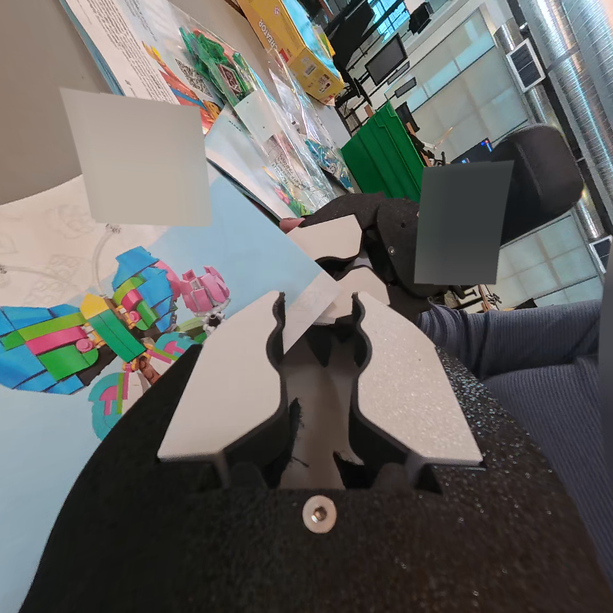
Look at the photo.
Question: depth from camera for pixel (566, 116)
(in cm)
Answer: 418.4 centimeters

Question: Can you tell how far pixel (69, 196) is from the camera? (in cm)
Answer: 13.7 centimeters

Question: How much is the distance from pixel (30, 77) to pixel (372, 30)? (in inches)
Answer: 154.1 inches

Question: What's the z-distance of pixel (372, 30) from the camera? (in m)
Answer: 2.929 meters

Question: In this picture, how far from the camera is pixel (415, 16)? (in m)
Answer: 4.348 meters

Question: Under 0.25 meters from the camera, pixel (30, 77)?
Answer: yes

